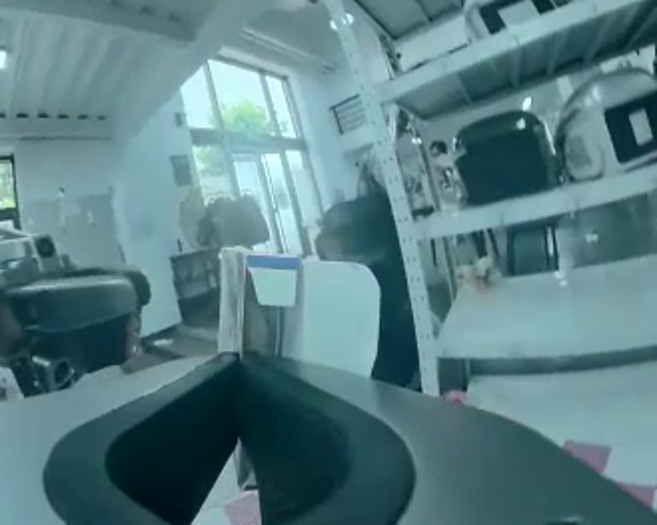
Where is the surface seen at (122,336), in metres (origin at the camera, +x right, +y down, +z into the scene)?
(-0.163, 0.068, 0.213)

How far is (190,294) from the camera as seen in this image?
11.768ft

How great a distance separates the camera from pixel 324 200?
6780 millimetres

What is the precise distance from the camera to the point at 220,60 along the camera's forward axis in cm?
468.9

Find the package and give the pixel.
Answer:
(302, 316)

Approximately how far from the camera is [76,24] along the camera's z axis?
1.115 meters

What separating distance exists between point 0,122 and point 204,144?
292.2 centimetres

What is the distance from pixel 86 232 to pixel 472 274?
3140 millimetres

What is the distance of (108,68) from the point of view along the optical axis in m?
1.893

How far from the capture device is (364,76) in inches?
33.08

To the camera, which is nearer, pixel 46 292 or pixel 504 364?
pixel 46 292

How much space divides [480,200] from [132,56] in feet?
9.390

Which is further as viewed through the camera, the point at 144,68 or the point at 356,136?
the point at 356,136

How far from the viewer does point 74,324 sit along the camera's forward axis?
6.46 inches

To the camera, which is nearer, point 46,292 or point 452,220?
point 46,292

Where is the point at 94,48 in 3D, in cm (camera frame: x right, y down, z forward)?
(-183.8, -170.6, 156.7)

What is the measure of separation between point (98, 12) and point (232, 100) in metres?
3.933

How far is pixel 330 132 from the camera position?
6.380 m
